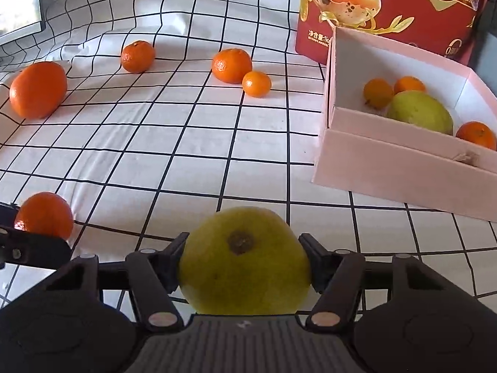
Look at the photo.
If the image were mirrored left-to-right, which side would the lemon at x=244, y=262 be on relative to the big orange at x=38, y=89, left or right?

Left

If the photo were cut along a vertical line running between the big orange at x=38, y=89 and the lemon, which piece would hold the big orange at x=38, y=89, the right or left one?

Left

If the camera can't move and both are equally far away, which of the small mandarin at x=256, y=83 or the big orange at x=38, y=89 would need a more wide-angle setting to fill the picture?

The big orange

If a slot were cut just big enough for the big orange at x=38, y=89 to pass through lying flat, could the small mandarin at x=256, y=83 also pass through it?

Yes

